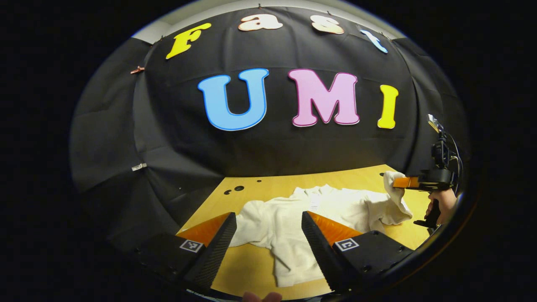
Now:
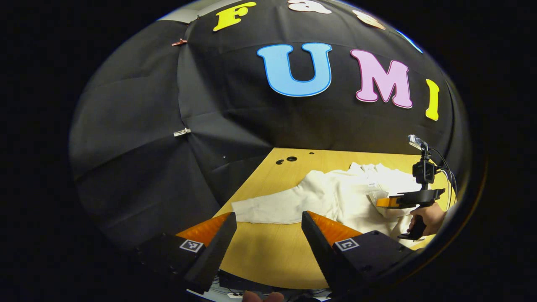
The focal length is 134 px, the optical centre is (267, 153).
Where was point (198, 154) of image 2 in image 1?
[156, 186]
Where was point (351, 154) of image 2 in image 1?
[298, 178]
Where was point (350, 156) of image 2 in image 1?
[297, 180]
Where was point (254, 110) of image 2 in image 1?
[200, 144]
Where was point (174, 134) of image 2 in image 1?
[132, 169]
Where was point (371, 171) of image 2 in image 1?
[315, 194]
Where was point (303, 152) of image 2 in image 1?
[251, 181]
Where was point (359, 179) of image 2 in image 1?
[300, 203]
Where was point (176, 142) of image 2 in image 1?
[135, 176]
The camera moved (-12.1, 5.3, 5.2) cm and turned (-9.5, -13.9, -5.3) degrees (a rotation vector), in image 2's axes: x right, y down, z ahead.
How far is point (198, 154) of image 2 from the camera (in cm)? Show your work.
Match in image 1: (156, 186)
Lens distortion: too large to triangulate
Depth by eye: about 67.6 cm
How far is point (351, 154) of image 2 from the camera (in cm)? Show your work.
Match in image 1: (298, 178)
Lens distortion: too large to triangulate
Depth by eye: about 61.0 cm
